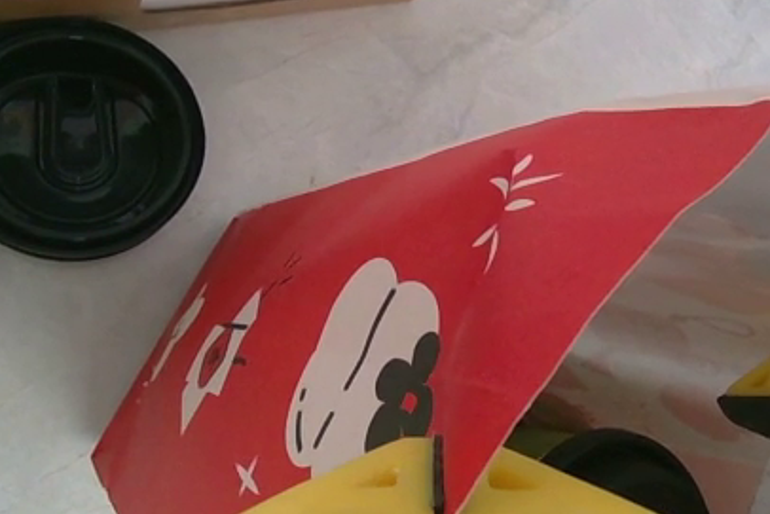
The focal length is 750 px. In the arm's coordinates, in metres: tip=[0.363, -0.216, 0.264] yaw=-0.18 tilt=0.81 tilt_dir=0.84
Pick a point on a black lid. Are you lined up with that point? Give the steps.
Black lid: pixel (65, 122)
Spot straight below the gripper: (157, 402)
Error right in the image ≈ -0.043 m
Error up in the image ≈ 0.105 m
Image right, in the arm's axes = (cos(yaw), sin(yaw)) = (cos(-0.18), sin(-0.18)) = (0.984, -0.179)
Image up, in the arm's axes = (-sin(yaw), cos(yaw)) = (0.179, 0.984)
Move = error right * image right + error up * image up = -0.043 * (0.984, -0.179) + 0.105 * (0.179, 0.984) = (-0.024, 0.111) m
Target = tip + move = (0.363, -0.216) + (-0.024, 0.111) = (0.339, -0.105) m
Distance to move = sqrt((-0.024)^2 + 0.111^2) = 0.114 m
Lined up (within 0.02 m)? 0.114 >= 0.02, so no
